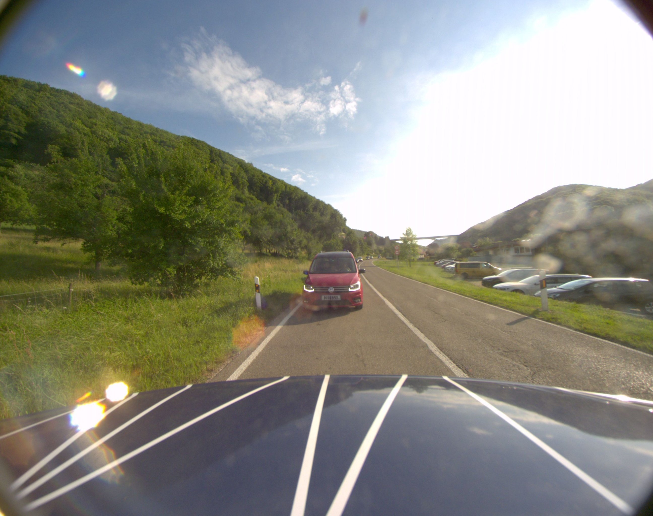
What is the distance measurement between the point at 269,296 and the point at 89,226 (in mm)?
15525

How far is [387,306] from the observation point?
7586 mm

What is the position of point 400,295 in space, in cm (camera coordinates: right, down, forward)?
(311, 150, 975)

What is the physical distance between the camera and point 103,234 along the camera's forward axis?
1577cm

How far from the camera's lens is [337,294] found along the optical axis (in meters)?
6.03

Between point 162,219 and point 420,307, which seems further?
point 162,219

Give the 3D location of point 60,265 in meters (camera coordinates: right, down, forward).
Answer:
(-17.94, 0.35, 15.37)

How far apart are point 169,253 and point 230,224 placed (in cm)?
250

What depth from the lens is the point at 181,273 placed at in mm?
9501

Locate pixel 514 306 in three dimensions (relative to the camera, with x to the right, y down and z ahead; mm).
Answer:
(5732, 1421, 7052)

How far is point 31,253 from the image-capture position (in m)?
17.6

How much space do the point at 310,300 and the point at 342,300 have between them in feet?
2.82

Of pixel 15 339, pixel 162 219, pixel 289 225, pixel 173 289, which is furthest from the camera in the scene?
pixel 289 225

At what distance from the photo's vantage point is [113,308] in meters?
7.09

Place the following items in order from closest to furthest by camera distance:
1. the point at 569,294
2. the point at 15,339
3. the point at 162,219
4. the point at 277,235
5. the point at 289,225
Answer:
the point at 15,339 < the point at 162,219 < the point at 569,294 < the point at 289,225 < the point at 277,235

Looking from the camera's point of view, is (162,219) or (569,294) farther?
(569,294)

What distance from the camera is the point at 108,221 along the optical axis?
51.7 ft

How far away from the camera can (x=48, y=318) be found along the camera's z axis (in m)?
5.56

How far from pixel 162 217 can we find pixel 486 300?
38.4 ft

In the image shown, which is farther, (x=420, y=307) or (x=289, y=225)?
(x=289, y=225)

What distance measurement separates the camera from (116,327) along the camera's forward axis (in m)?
5.18

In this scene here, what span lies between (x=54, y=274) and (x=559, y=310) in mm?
24808

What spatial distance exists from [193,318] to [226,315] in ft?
3.18
